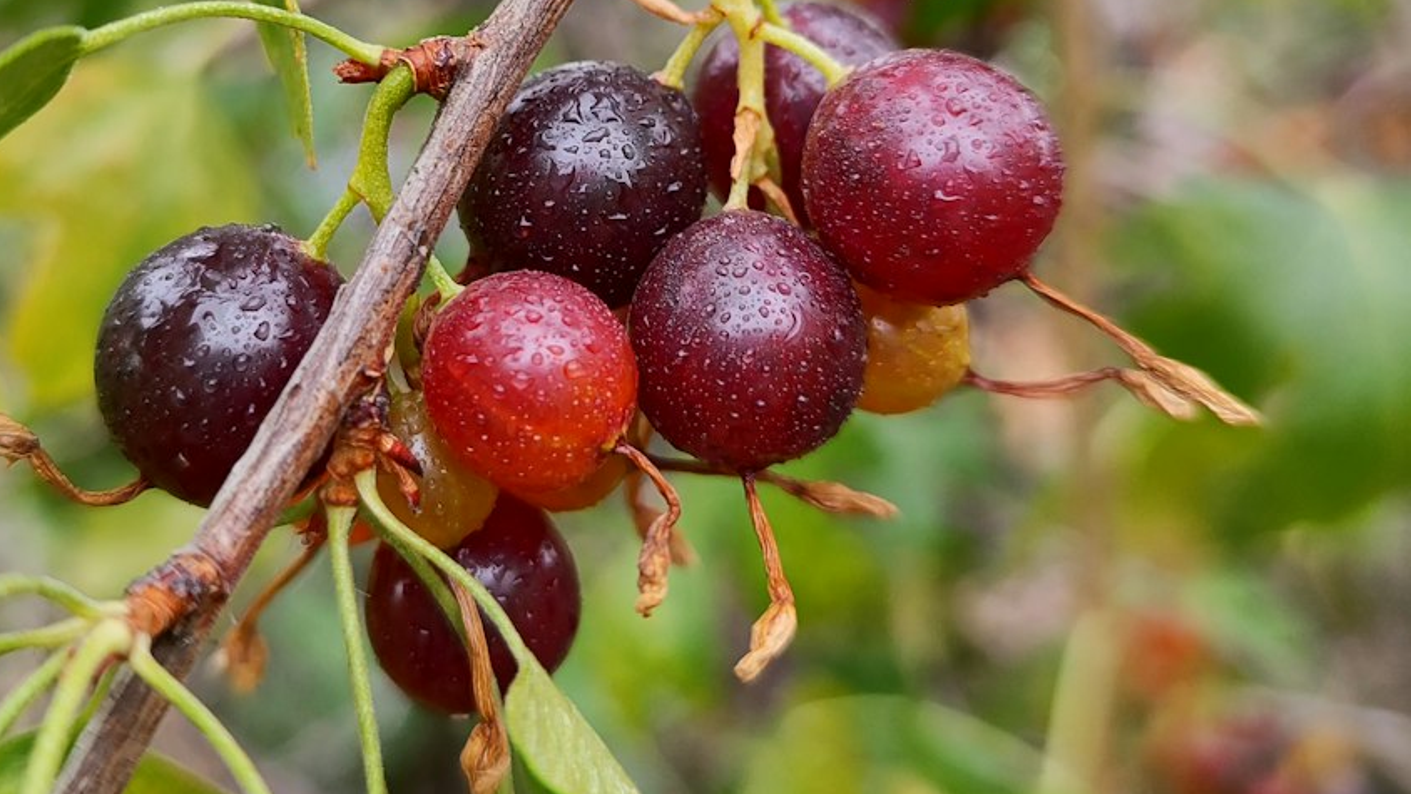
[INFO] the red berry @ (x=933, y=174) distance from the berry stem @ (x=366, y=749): 0.03 m.
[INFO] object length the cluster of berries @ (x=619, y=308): 0.03 m.
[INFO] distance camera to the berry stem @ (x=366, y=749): 0.09 m.
